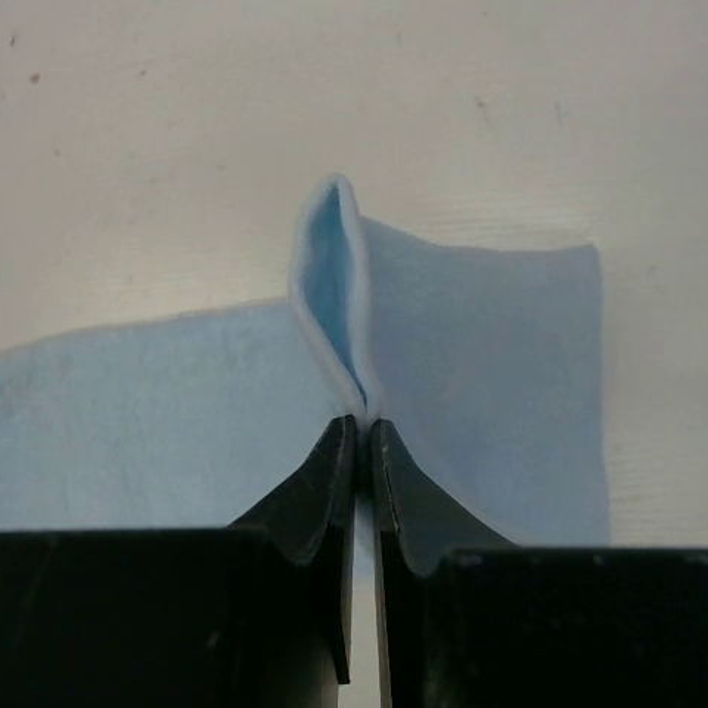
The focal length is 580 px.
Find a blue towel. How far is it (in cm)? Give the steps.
Position in the image: (161, 424)
Edge pixels: (18, 349), (599, 364)
Span in the image = sqrt((599 - 18)^2 + (364 - 349)^2) = 581 px
True span: about 36.0 cm
Depth = focal length * true span / span in the image = 580 * 36.0 / 581 = 35.9 cm
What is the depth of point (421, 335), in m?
0.332
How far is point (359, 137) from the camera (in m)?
0.331
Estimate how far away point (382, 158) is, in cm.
33.0
